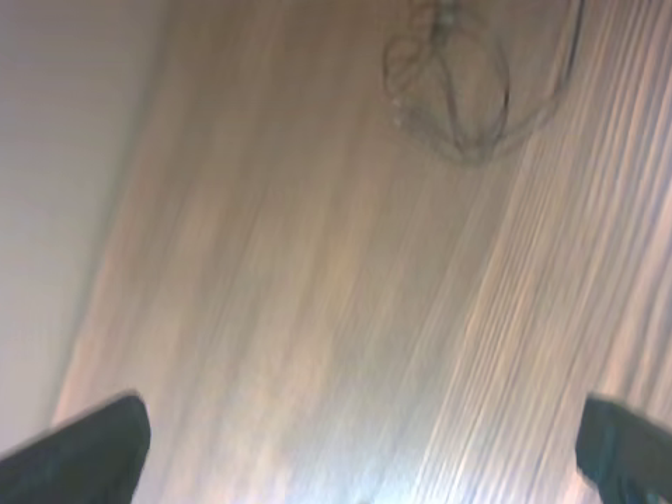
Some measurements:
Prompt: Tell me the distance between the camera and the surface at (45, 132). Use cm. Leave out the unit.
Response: 55.5

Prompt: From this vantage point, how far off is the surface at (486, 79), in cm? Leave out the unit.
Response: 41.0

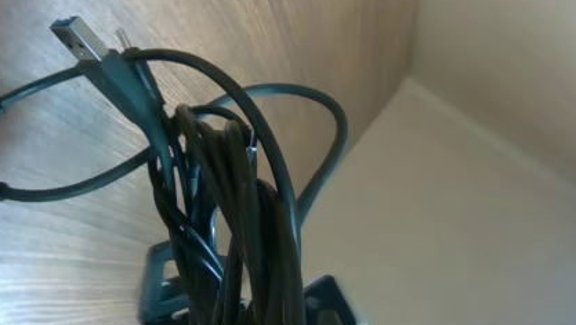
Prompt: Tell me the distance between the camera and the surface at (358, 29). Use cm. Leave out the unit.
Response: 56.2

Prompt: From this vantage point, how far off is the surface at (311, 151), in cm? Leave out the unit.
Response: 70.6

